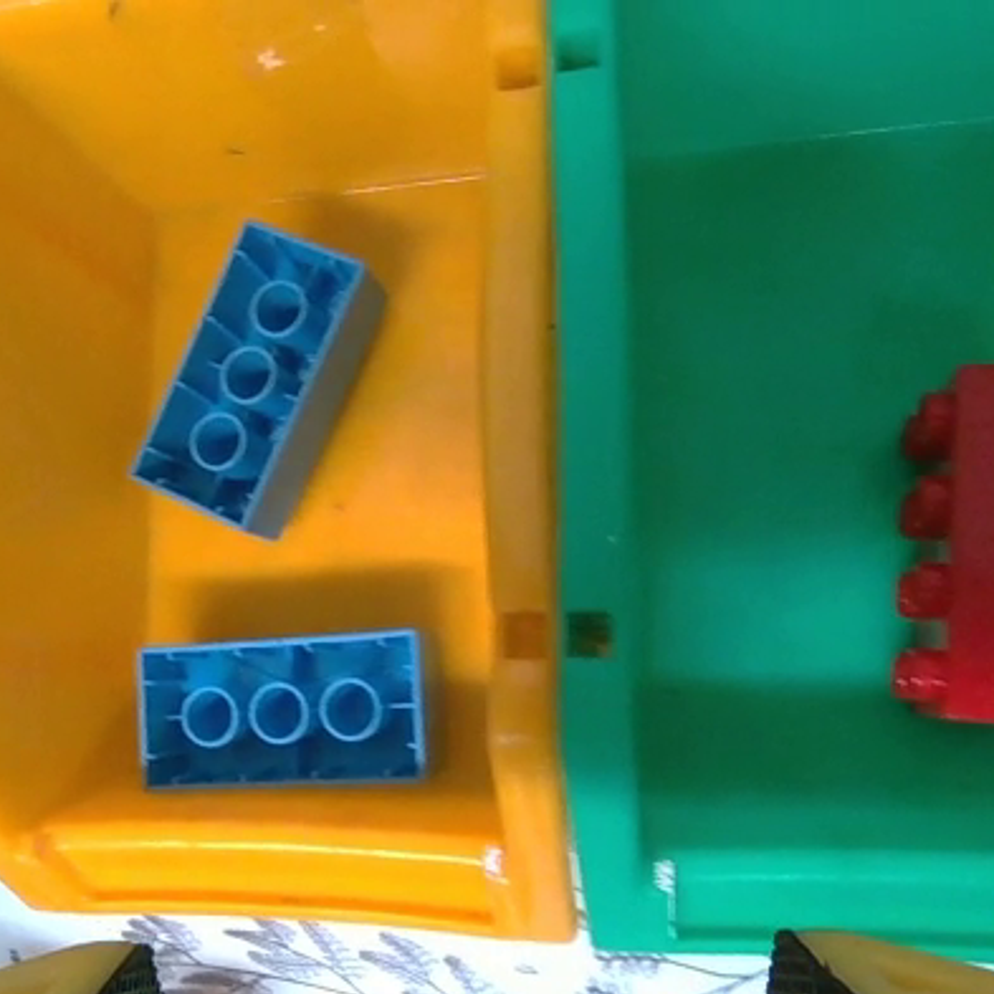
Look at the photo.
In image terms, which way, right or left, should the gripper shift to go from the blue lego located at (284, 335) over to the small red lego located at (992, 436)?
right
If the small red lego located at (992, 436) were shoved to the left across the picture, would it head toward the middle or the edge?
the middle
